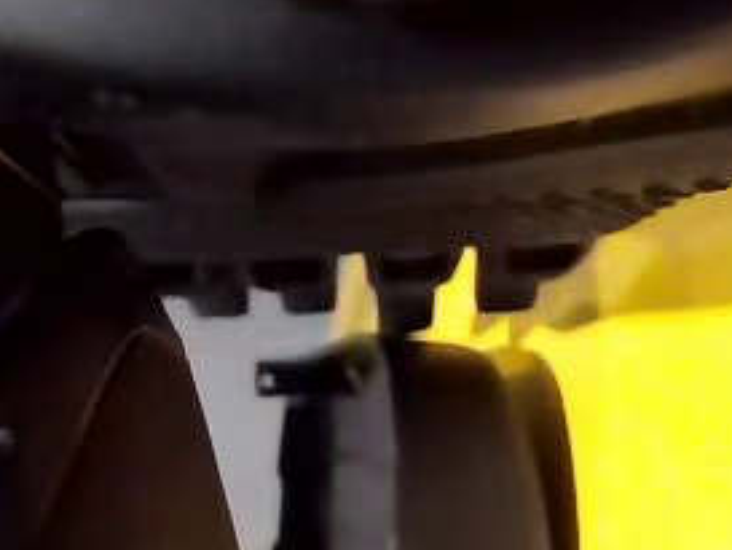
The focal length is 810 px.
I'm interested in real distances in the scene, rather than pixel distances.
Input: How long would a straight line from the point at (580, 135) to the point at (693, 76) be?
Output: 10 mm
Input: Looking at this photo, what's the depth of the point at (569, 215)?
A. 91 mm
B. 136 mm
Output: A. 91 mm
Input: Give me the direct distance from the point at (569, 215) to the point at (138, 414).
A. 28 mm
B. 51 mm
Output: B. 51 mm
